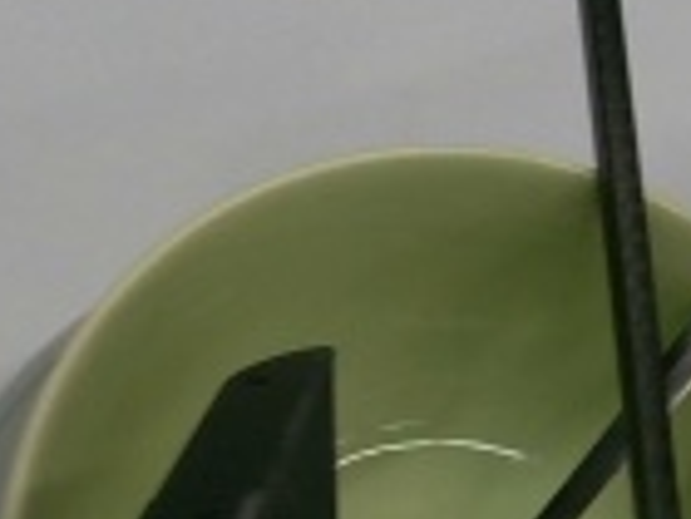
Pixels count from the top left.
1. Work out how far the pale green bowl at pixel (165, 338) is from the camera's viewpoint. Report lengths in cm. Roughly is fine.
Around 15 cm
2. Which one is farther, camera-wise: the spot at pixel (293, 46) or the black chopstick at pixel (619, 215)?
The spot at pixel (293, 46)
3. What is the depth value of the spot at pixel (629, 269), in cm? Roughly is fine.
Around 15 cm
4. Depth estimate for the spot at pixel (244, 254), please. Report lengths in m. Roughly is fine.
Around 0.16 m
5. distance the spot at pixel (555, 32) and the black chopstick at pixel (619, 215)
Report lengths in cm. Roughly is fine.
Around 14 cm
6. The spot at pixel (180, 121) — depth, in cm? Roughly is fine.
Around 25 cm
